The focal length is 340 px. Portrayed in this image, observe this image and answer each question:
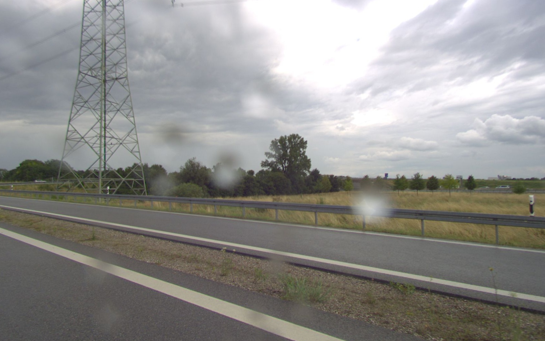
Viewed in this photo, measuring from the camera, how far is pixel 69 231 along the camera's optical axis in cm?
1027

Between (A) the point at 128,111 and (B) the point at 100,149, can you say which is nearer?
(B) the point at 100,149

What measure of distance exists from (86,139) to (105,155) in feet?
32.0

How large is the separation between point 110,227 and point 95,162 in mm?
44717

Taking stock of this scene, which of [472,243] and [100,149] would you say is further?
[100,149]

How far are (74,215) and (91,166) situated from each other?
3897 centimetres

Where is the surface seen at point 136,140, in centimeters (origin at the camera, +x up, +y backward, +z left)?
(514, -5756, 2367)

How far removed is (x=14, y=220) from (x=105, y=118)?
52033mm

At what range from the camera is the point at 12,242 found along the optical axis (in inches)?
311

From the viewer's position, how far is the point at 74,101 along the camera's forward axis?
54.0 metres

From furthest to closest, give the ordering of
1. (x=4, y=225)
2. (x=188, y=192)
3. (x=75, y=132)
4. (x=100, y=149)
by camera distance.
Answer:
(x=188, y=192), (x=75, y=132), (x=100, y=149), (x=4, y=225)

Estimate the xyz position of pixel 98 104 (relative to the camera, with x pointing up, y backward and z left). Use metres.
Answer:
(10.09, -51.44, 27.20)

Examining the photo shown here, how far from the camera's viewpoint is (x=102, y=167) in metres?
49.9

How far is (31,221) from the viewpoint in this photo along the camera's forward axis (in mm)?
12628

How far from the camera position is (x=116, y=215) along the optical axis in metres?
15.8

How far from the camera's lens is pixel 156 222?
12.8 m

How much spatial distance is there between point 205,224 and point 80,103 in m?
52.8

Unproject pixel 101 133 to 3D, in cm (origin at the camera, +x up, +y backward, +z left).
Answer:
(556, -5053, 2630)

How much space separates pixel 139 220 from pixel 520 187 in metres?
87.5

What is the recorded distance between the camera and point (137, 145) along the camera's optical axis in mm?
57404

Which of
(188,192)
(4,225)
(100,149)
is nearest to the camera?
(4,225)

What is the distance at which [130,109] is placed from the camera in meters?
57.4

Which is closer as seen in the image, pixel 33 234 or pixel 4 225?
pixel 33 234
